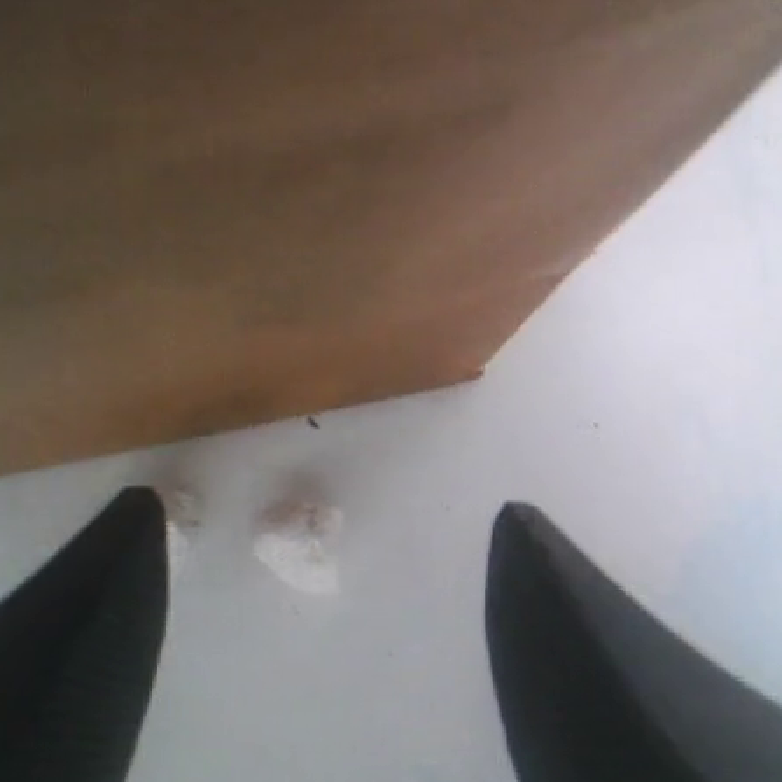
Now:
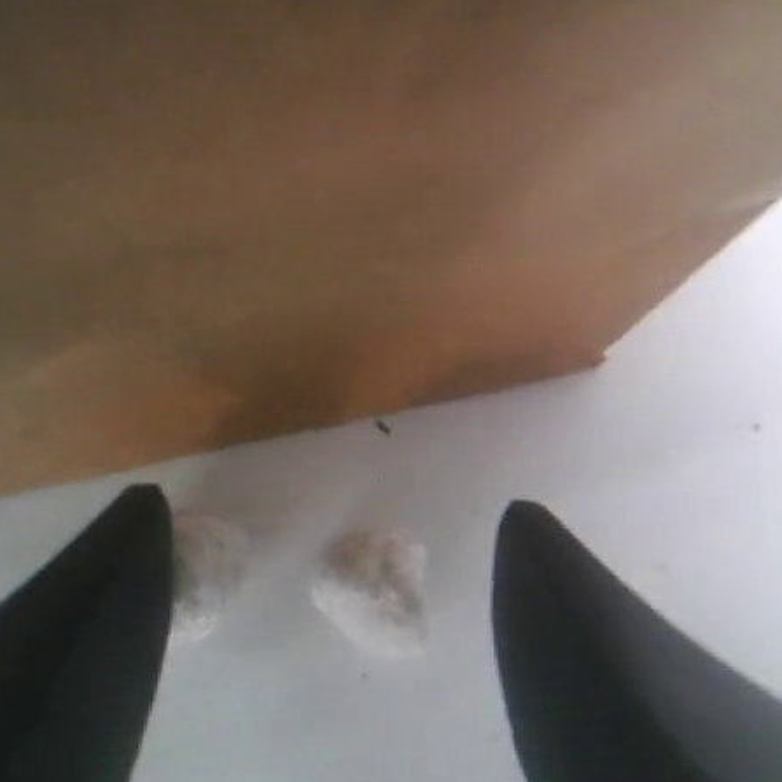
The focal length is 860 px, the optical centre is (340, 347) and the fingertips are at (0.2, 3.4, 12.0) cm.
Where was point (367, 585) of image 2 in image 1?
[296, 539]
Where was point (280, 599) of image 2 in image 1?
[230, 550]
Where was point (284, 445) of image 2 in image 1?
[234, 435]
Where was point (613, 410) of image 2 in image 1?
[488, 410]
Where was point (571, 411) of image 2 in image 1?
[457, 411]
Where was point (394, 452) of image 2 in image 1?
[321, 441]
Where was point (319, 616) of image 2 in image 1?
[259, 563]
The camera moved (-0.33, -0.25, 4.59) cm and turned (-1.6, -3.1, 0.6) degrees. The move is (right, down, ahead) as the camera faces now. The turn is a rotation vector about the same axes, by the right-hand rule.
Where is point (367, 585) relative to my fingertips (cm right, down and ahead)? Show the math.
In image 1: (296, 539)
Lens distortion: small
Corrected for the turn = (296, 539) rotated by (1.6, 3.1, -0.6) degrees = (345, 514)
Shift in y = 514 - 585 = -71 px
Pixels from centre = 514 - 347 = 167 px
Depth = (focal length · move down - pixels from centre · move ahead) / shift = (860 · (-0.25) - 167 · 4.59) / (-71) = (-215 - 766.53) / (-71) = -981.53 / (-71) = 13.8 cm
Right of the camera = (x - centre x) · depth / focal length = (367 - 340) · 13.8 / 860 = 0.4 cm
Down from the camera = (y - centre y) · depth / focal length = (585 - 347) · 13.8 / 860 = 3.8 cm
Offset = (right, down, depth) - fingertips = (0.4, 3.8, 13.8) - (0.2, 3.4, 12.0) = (0.2, 0.4, 1.8) cm
Is that point where the fingertips would close? no
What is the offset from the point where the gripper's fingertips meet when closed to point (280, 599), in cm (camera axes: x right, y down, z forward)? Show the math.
In image 1: (230, 550)
Lens distortion: small
Corrected for the turn = (230, 550) rotated by (1.6, 3.1, -0.6) degrees = (280, 525)
Shift in y = 525 - 599 = -74 px
Pixels from centre = 525 - 347 = 178 px
Depth = (focal length · move down - pixels from centre · move ahead) / shift = (860 · (-0.25) - 178 · 4.59) / (-74) = (-215 - 817.02) / (-74) = -1032.02 / (-74) = 13.9 cm
Right of the camera = (x - centre x) · depth / focal length = (280 - 340) · 13.9 / 860 = -1.0 cm
Down from the camera = (y - centre y) · depth / focal length = (599 - 347) · 13.9 / 860 = 4.1 cm
Offset = (right, down, depth) - fingertips = (-1.0, 4.1, 13.9) - (0.2, 3.4, 12.0) = (-1.2, 0.7, 1.9) cm
Is that point where the fingertips would close? no
